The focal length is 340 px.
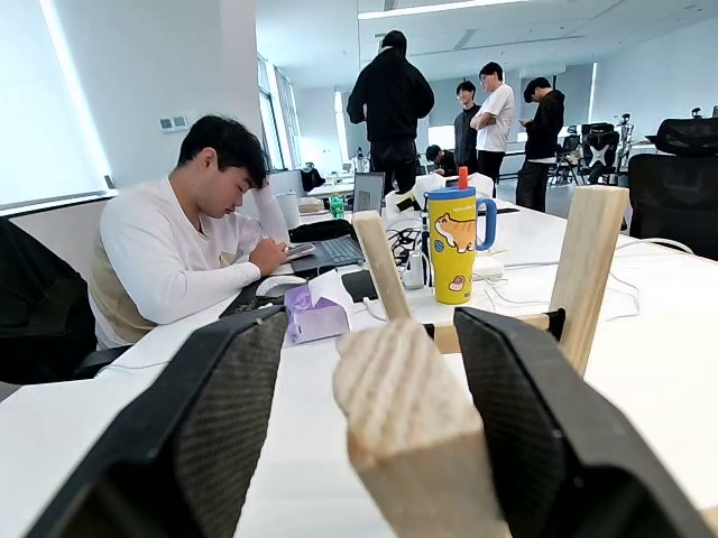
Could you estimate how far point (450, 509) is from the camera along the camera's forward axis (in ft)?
0.228

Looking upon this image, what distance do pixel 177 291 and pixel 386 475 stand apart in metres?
0.746

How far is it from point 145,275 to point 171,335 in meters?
0.157

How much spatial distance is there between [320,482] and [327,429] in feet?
0.215

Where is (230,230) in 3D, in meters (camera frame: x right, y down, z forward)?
(-0.433, -0.200, 1.081)

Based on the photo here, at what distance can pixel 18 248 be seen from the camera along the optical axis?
96.6cm

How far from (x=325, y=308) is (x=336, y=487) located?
294 mm

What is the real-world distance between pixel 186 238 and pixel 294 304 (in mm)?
433

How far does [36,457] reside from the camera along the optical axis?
37.9cm

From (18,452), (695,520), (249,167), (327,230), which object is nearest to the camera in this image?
(695,520)

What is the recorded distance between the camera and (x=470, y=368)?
0.279ft

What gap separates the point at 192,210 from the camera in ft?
3.035

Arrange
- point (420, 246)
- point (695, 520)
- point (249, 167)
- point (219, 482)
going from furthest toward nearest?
point (249, 167) > point (420, 246) > point (219, 482) > point (695, 520)

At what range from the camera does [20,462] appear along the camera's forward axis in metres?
0.374

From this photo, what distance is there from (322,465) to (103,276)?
83.6 centimetres

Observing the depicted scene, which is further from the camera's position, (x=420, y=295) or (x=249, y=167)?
(x=249, y=167)

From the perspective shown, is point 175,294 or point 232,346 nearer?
point 232,346

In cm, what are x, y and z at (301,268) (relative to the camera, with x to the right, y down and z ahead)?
(-18.1, -6.8, 94.1)

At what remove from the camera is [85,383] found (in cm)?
52.1

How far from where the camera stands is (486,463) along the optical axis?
0.069 m

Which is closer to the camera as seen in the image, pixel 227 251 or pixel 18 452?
pixel 18 452

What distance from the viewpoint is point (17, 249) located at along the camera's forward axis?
3.151 ft

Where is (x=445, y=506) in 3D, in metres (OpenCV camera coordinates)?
(0.016, 0.044, 0.070)
